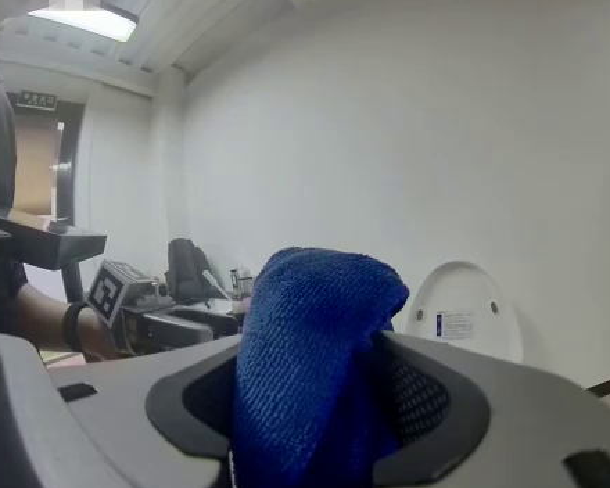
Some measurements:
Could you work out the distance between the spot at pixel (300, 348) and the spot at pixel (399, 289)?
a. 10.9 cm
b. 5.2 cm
b
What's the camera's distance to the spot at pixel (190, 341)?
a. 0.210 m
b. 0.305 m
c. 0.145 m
a
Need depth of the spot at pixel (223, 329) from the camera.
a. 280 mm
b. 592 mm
a
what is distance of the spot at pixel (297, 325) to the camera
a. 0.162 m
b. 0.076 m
b
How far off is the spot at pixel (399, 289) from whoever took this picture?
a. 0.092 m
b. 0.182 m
a
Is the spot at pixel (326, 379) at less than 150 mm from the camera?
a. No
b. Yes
b
